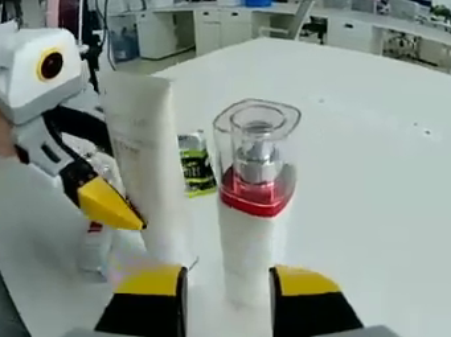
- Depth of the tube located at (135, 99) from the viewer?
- 14.8 cm
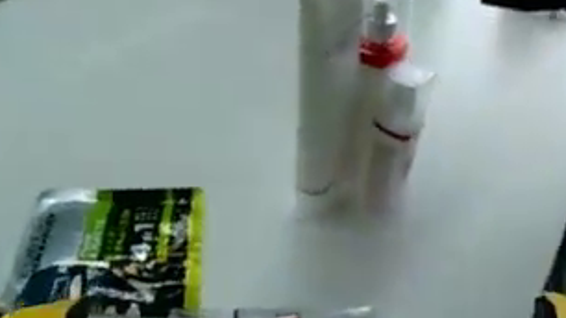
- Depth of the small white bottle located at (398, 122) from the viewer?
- 25.1 cm
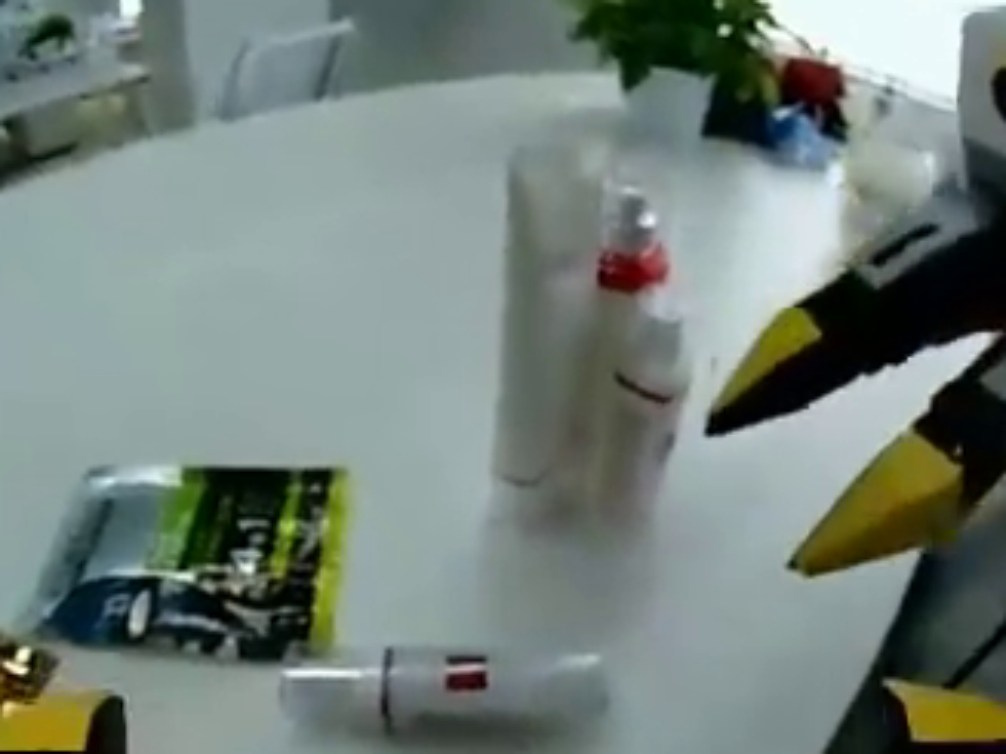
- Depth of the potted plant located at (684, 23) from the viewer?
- 82.7 cm
